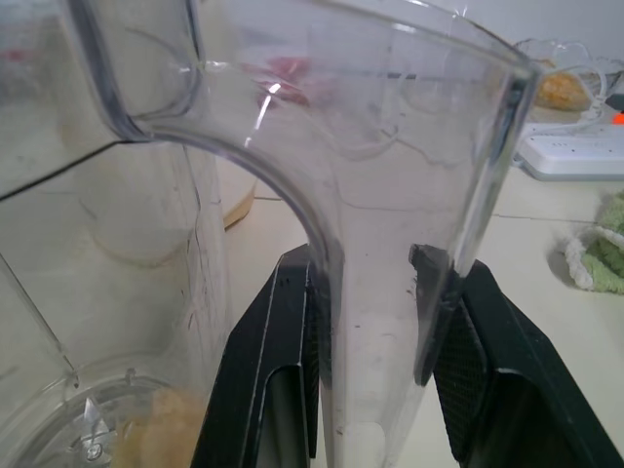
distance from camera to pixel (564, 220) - 31.5 cm
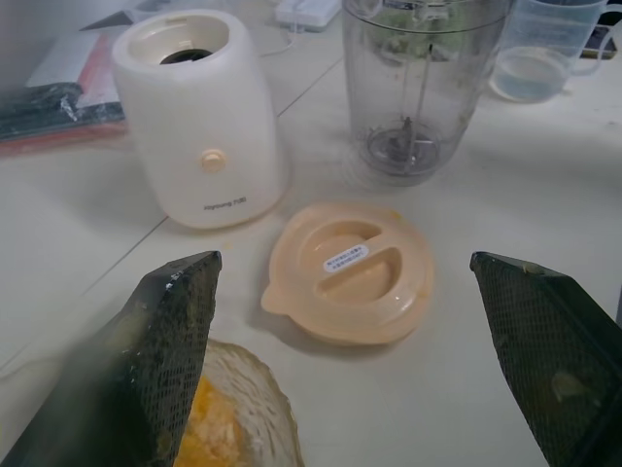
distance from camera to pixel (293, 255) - 30.0 cm
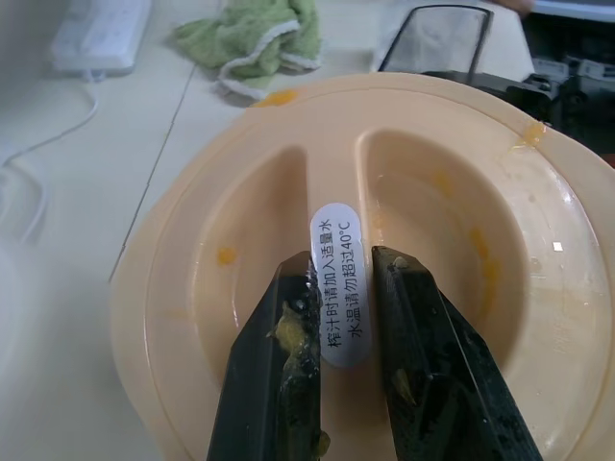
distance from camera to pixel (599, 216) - 9.5 cm
